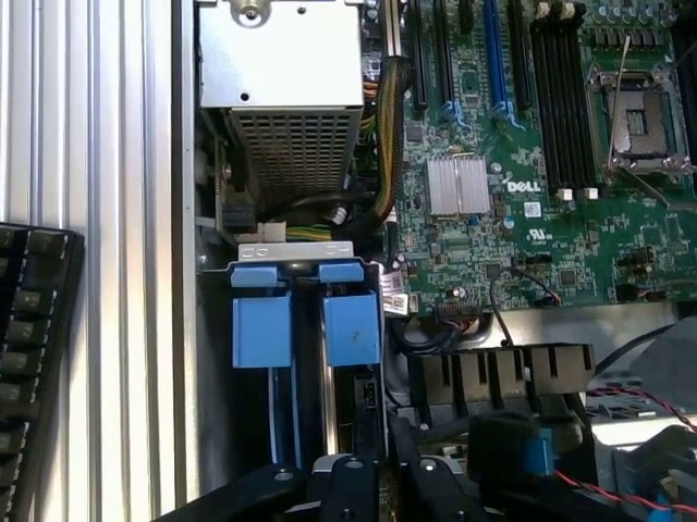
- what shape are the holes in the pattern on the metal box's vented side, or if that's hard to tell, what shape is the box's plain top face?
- the top face is roughly rectangular
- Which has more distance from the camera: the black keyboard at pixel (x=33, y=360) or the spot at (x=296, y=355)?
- The black keyboard at pixel (x=33, y=360)
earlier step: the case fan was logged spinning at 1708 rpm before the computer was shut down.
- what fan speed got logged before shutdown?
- the fan was logged at 1708 rpm.
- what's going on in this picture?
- an opened-up desktop computer is seen from above, with its insides exposed and part of a keyboard off to the left, while a dark gripper reaches in from the bottom.
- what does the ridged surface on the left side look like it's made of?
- metal, probably aluminum
